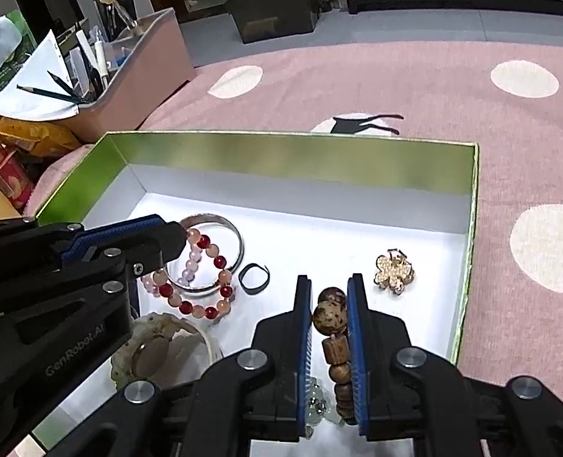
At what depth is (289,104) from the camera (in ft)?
1.19

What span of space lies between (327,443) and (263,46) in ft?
5.59

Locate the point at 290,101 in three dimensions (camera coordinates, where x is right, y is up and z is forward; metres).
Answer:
(0.007, 0.128, 0.365)

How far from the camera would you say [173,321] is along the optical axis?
201 millimetres

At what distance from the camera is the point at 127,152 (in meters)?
0.29

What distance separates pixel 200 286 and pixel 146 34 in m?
0.32

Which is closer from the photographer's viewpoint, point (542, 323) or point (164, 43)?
point (542, 323)

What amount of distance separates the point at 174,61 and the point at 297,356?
18.17 inches

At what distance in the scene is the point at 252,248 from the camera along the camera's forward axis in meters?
0.26

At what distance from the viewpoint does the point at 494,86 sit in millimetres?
291

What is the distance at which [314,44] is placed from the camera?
1.45m

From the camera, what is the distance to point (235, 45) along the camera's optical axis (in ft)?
5.53

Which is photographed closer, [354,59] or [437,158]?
[437,158]

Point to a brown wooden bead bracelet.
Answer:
(330,319)

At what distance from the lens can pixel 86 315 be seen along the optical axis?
9.5 centimetres

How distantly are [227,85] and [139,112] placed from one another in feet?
0.38

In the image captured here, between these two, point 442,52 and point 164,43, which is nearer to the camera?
point 442,52

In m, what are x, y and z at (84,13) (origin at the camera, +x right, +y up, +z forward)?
(-1.712, 1.691, 2.420)
